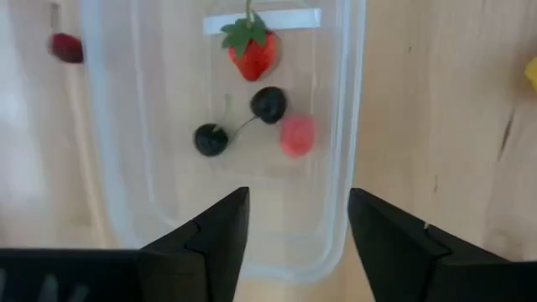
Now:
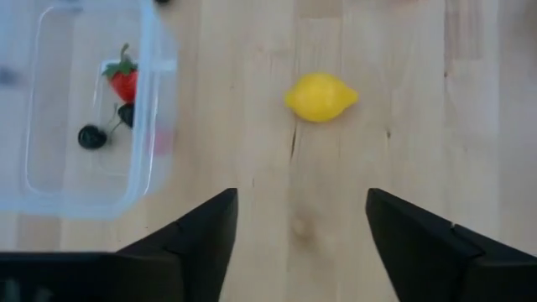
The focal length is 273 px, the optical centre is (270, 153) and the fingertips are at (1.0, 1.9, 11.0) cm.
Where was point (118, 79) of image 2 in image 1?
[248, 50]
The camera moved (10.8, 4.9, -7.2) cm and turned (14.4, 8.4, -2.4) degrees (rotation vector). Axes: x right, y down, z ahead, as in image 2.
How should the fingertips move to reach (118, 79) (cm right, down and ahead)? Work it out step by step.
In image 1: (248, 50)
Lens distortion: small
Without the rotation = (248, 50) rotated by (-14.4, -8.4, 2.4) degrees = (212, 120)
Parallax in x = 212 - 118 = 94 px
Pixels from centre = 212 - 270 = -58 px
Depth = (focal length * move right - pixels from centre * move ahead) / parallax = (273 * 10.8 - (-58) * (-7.2)) / 94 = (2948.4 - 417.6) / 94 = 2530.8 / 94 = 26.9 cm
Right of the camera: about -15.2 cm
Down from the camera: about -7.4 cm
From the fingertips = (right, down, depth) - fingertips = (-15.2, -7.4, 26.9) - (1.0, 1.9, 11.0) = (-16.2, -9.3, 15.9) cm
If I closed now, would that point be between the fingertips? no
